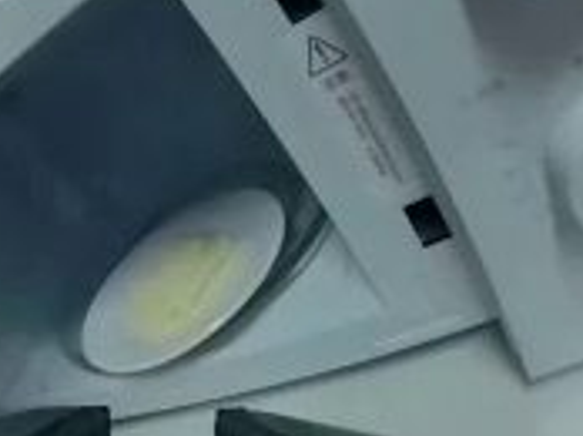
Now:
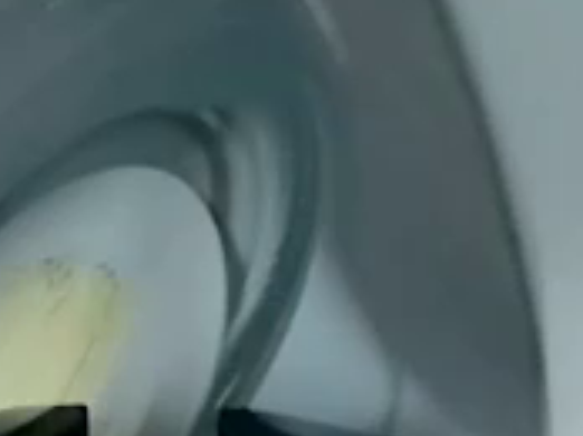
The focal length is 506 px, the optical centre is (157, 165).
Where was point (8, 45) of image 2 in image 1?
[181, 108]
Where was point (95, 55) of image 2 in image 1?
[235, 120]
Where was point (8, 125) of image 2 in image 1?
[173, 160]
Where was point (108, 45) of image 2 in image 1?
[245, 115]
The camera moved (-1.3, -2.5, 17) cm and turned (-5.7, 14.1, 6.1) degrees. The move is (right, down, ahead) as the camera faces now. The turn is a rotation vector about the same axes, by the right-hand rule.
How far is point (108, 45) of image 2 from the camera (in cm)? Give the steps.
Match in image 1: (245, 115)
Lens distortion: small
Without the rotation = (245, 115) rotated by (5.7, -14.1, -6.1) degrees = (112, 62)
Parallax in y = 62 - 45 = 17 px
Pixels from centre = 62 - 165 = -103 px
Depth = (focal length * move down - pixels from centre * move ahead) / parallax = (506 * (-2.5) - (-103) * 17) / 17 = (-1265 - (-1751)) / 17 = 486 / 17 = 28.6 cm
